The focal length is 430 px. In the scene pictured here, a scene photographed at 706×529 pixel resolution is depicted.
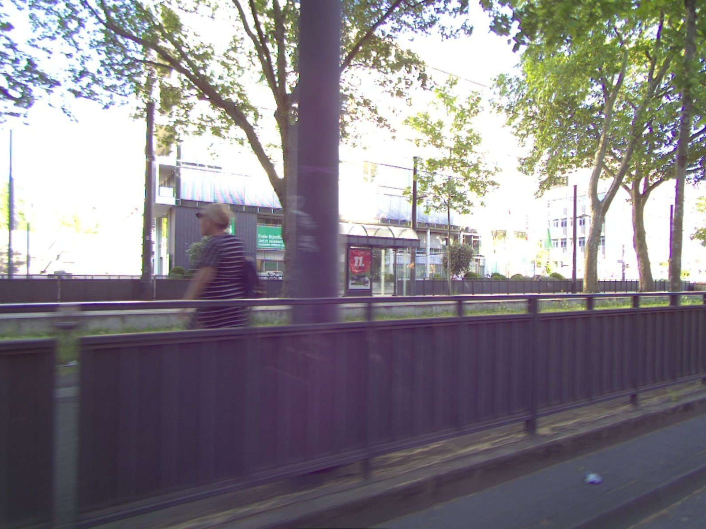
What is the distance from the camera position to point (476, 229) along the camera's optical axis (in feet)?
192

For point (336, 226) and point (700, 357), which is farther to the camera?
point (700, 357)

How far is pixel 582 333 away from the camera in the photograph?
139 inches

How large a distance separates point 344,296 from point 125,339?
6874 mm

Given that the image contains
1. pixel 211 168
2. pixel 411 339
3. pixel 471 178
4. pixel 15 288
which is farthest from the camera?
pixel 211 168

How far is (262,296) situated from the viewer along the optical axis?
7.08ft

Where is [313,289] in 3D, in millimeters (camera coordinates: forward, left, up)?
(2437, 227, -138)

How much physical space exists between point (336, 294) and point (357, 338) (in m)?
6.38

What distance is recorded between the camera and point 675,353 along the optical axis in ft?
14.2

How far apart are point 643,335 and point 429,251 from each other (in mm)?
50184

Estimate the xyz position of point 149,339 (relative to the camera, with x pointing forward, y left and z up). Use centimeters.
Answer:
(812, 385, -135)

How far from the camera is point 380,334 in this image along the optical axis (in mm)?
9042

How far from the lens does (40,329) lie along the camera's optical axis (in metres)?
8.92

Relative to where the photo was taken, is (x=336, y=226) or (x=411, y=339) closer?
(x=336, y=226)

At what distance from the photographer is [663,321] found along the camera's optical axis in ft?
14.0

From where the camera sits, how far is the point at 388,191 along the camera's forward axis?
1893 inches

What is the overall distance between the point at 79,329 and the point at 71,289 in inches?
238

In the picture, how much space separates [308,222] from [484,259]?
59171 millimetres

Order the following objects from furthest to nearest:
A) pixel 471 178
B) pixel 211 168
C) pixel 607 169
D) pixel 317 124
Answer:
pixel 211 168, pixel 607 169, pixel 471 178, pixel 317 124

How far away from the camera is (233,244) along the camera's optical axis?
3.47 metres

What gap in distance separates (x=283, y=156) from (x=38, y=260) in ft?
200

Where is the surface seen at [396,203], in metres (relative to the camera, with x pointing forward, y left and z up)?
(48.69, -4.75, 6.52)

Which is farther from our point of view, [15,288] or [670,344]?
[15,288]
